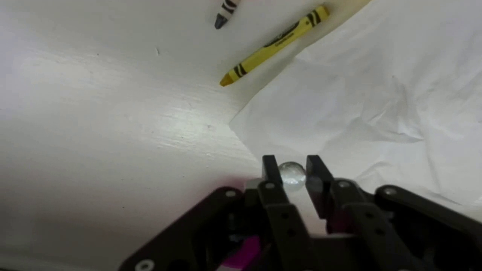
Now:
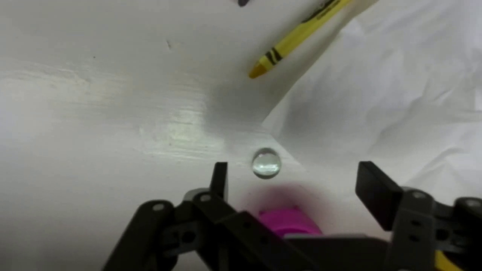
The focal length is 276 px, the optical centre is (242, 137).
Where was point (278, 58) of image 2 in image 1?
[243, 72]
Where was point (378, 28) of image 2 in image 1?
[325, 58]
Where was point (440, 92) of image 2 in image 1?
[373, 114]
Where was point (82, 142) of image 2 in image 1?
[81, 122]
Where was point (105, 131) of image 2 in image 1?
[101, 115]
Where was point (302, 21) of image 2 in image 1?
[264, 45]
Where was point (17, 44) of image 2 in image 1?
[37, 37]
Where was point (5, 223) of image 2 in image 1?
[10, 182]
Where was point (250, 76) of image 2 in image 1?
[221, 84]
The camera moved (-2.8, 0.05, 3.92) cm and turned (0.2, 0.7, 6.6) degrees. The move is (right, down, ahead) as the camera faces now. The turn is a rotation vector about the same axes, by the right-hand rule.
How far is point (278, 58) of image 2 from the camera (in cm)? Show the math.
Match in image 1: (243, 72)
Lens distortion: small
Without the rotation = (243, 72) rotated by (-0.2, -0.7, -6.6) degrees = (232, 74)
Shift in x = 232 - 278 = -46 px
Pixels from centre = 232 - 242 = -10 px
Depth = (focal length * move right - pixels from centre * move ahead) / shift = (276 * (-2.8) - (-10) * 3.92) / (-46) = (-772.8 - (-39.2)) / (-46) = -733.6 / (-46) = 15.9 cm
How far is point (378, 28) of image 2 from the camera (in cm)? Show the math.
Match in image 1: (325, 58)
Lens distortion: small
Without the rotation = (325, 58) rotated by (-0.2, -0.7, -6.6) degrees = (312, 51)
Shift in x = 312 - 378 = -66 px
Pixels from centre = 312 - 242 = 70 px
Depth = (focal length * move right - pixels from centre * move ahead) / shift = (276 * (-2.8) - 70 * 3.92) / (-66) = (-772.8 - 274.4) / (-66) = -1047.2 / (-66) = 15.9 cm
